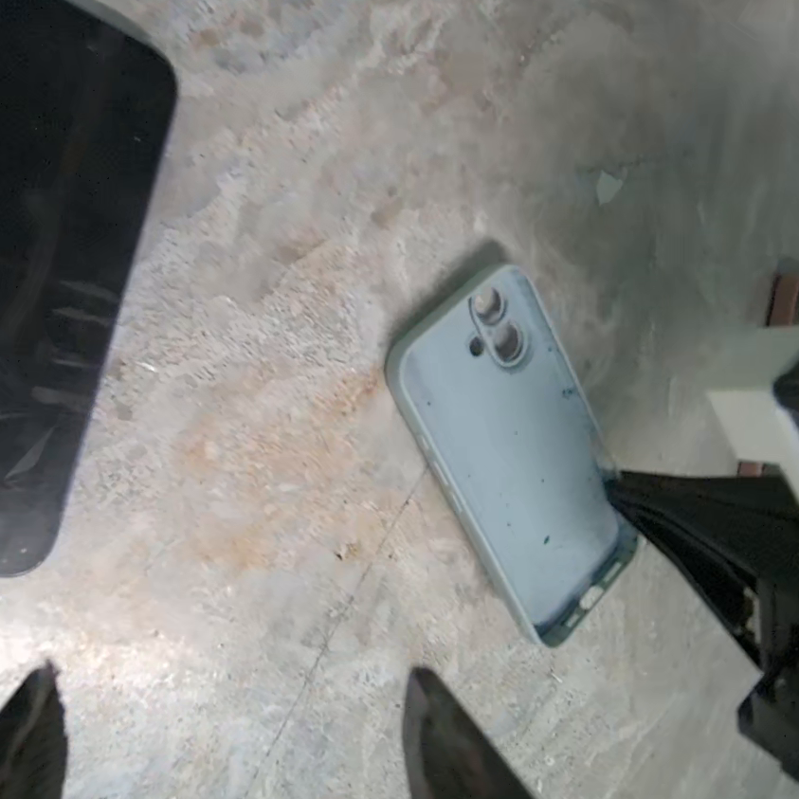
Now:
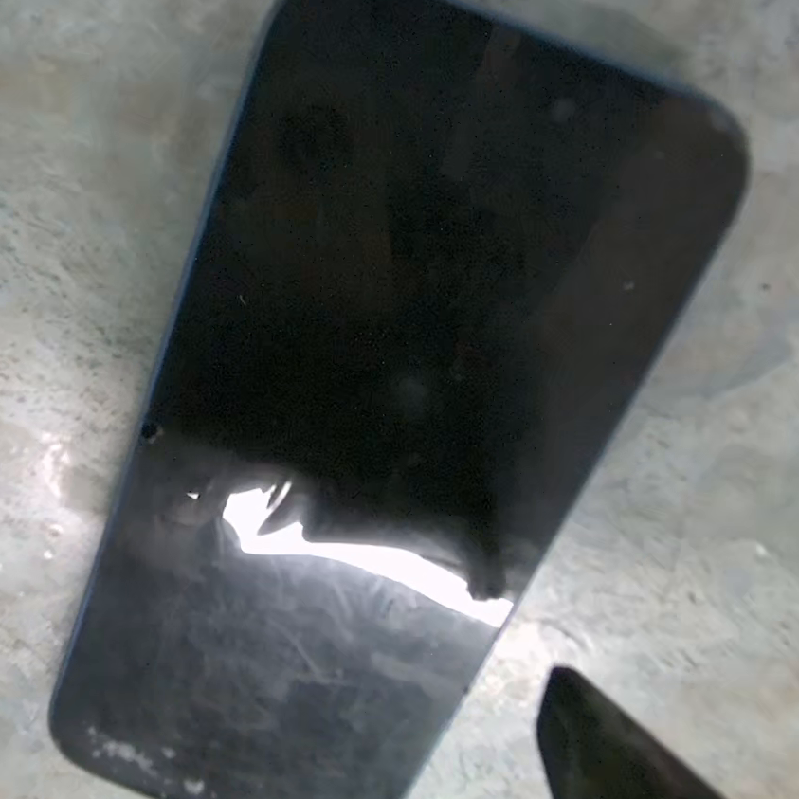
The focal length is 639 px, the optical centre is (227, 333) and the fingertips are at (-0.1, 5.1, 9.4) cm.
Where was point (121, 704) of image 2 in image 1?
out of view
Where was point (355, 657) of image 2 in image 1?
[22, 392]
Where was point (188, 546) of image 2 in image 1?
out of view
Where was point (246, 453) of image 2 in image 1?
out of view
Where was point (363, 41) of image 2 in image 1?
out of view
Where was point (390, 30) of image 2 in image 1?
out of view
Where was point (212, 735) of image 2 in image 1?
out of view
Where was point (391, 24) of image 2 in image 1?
out of view
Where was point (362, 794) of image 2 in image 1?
[39, 501]
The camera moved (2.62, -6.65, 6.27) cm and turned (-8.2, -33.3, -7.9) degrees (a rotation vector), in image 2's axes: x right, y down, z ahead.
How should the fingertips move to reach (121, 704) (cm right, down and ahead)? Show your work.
In image 1: out of view, so can't triangulate
Depth by eye ~ 12.6 cm
Right of the camera ~ -2.1 cm
Down from the camera ~ 6.8 cm
From the fingertips = (right, down, depth) - fingertips = (-2.1, 6.8, 12.6) - (-0.1, 5.1, 9.4) = (-2.0, 1.7, 3.2) cm
Would closing now pinch that exact spot? no
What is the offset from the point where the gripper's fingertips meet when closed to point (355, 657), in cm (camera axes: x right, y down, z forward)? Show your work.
In image 1: (22, 392)
Lens distortion: small
Without the rotation = (22, 392) rotated by (8.2, 33.3, 7.9) degrees = (404, 296)
Shift in y = 296 - 657 = -361 px
Pixels from centre = 296 - 333 = -37 px
Depth = (focal length * move down - pixels from centre * move ahead) / shift = (639 * (-6.65) - (-37) * 6.27) / (-361) = (-4249.35 - (-231.99)) / (-361) = -4017.36 / (-361) = 11.1 cm
Right of the camera ~ 2.2 cm
Down from the camera ~ 5.3 cm
From the fingertips = (right, down, depth) - fingertips = (2.2, 5.3, 11.1) - (-0.1, 5.1, 9.4) = (2.3, 0.2, 1.7) cm
Would closing now pinch that exact spot? maybe
